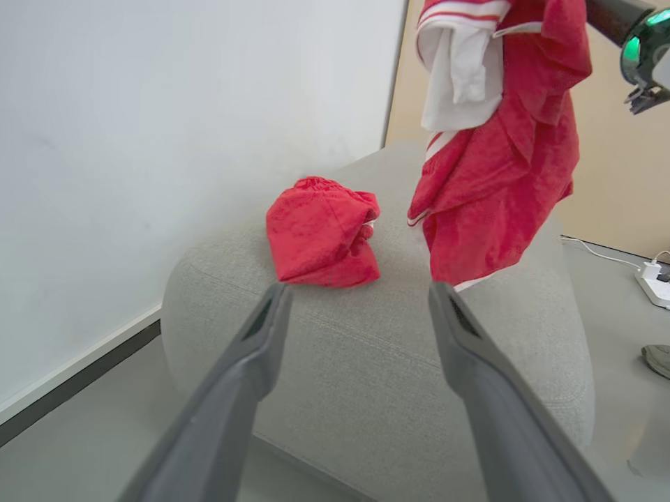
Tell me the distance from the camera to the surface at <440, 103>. ~264 millimetres
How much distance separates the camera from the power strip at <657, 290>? ~1142 millimetres
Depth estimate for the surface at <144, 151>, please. ~619 millimetres
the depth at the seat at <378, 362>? ~356 millimetres
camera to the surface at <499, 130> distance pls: ~269 millimetres
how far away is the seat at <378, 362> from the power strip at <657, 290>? ~1383 millimetres
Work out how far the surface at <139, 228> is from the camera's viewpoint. ~653 millimetres
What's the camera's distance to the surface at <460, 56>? ~237 millimetres
